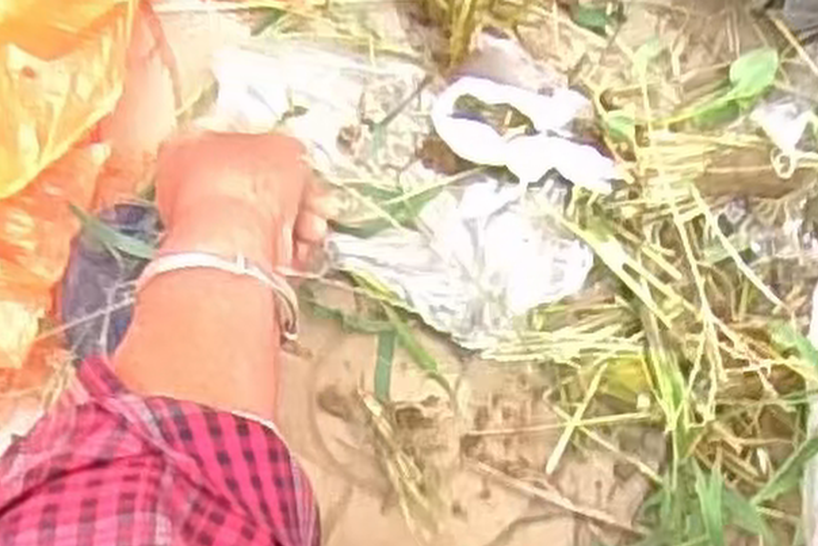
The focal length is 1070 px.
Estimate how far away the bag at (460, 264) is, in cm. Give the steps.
Edges: (337, 269), (554, 188)
Real size ≈ 12.2 cm
Apparent size = √((554 - 337)² + (269 - 188)²) = 232 px
Distance = focal length · real size / apparent size = 1070 · 12.2 / 232 = 56.3 cm
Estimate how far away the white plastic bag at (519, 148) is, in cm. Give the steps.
Edges: (437, 135), (611, 159)
Real size ≈ 9.1 cm
Apparent size = √((611 - 437)² + (159 - 135)²) = 176 px
Distance = focal length · real size / apparent size = 1070 · 9.1 / 176 = 55.3 cm
